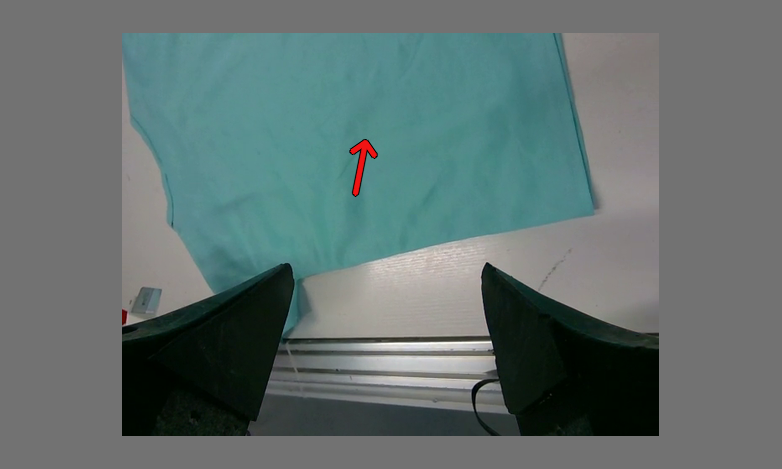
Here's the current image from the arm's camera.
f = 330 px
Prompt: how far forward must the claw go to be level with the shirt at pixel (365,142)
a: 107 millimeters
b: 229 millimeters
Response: b

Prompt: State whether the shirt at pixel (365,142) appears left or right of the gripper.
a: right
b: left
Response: b

